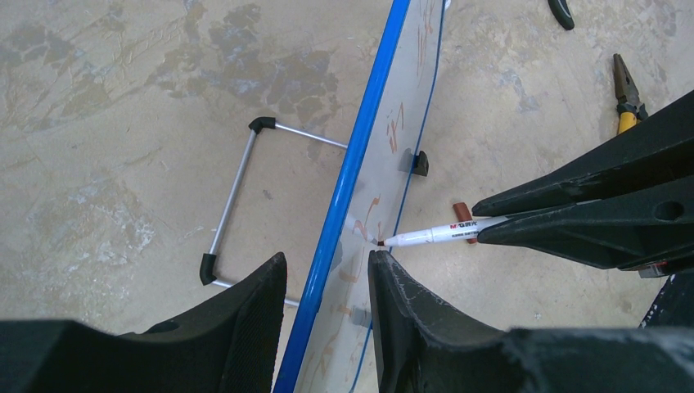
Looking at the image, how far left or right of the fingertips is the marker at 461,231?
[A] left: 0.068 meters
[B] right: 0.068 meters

B

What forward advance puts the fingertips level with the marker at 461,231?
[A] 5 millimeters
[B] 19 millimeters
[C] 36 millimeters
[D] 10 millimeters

C

